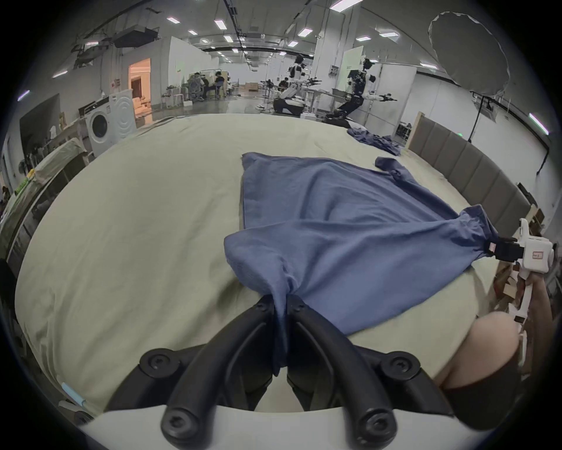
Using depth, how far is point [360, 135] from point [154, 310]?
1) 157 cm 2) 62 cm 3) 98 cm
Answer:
3
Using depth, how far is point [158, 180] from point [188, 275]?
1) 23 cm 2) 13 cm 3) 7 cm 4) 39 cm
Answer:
1
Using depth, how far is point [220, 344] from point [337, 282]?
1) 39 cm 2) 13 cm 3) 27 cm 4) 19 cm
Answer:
2
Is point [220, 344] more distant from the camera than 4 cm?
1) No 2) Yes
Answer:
2
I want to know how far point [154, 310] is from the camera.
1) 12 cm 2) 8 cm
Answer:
1
